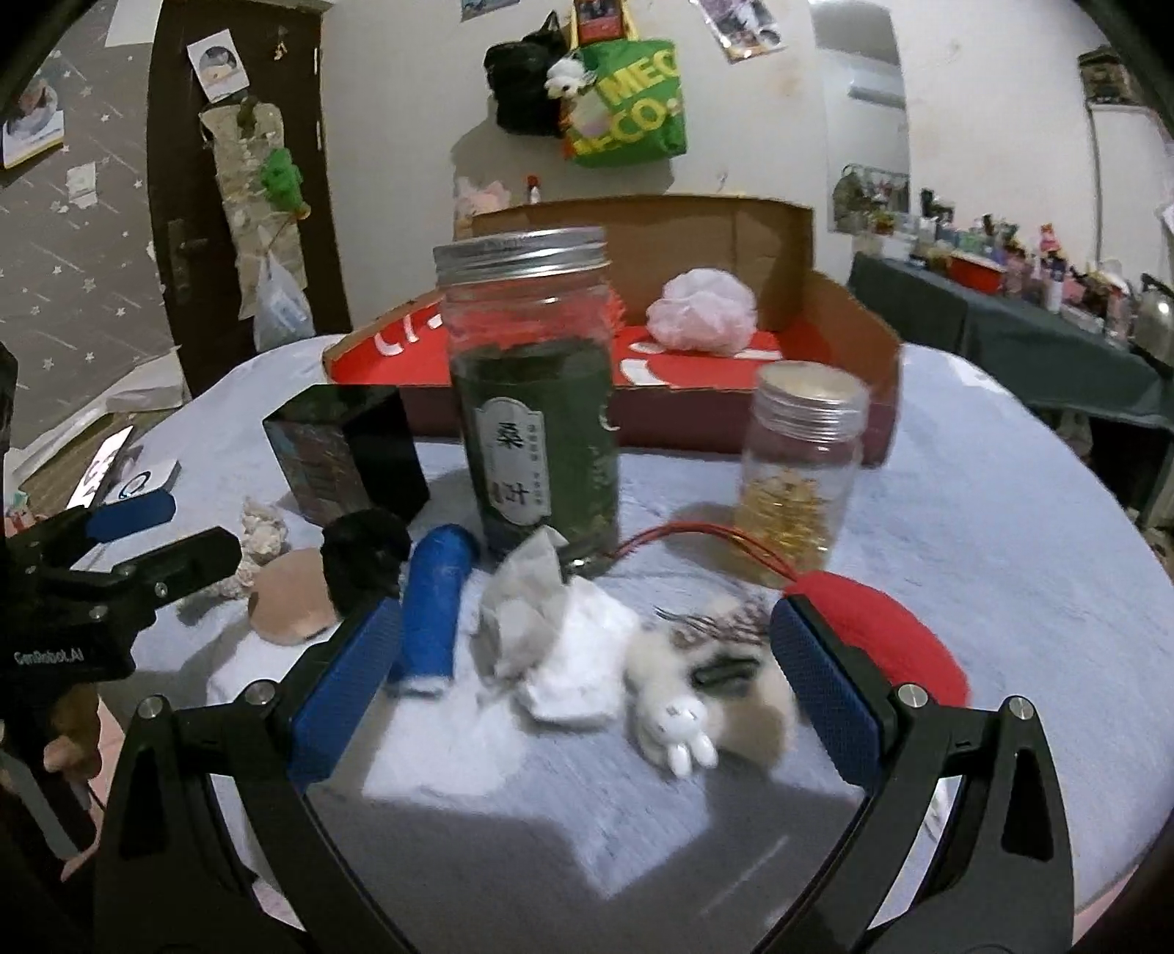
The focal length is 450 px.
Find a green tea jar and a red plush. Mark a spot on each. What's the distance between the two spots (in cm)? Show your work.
Green tea jar: pixel (523, 310), depth ≈ 12.0 cm
Red plush: pixel (870, 621), depth ≈ 10.4 cm
Offset in the image plane ≈ 13.1 cm
Depth offset = 12.0 − 10.4 = 1.6 cm
Straight-line distance = √(offset in the image plane² + depth offset²) = √(13.1² + 1.6²) = 13.2 cm
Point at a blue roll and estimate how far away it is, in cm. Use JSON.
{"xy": [442, 561], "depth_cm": 16.4}
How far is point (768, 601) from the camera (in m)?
0.153
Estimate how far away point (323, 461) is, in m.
0.183
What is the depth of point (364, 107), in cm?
111.9
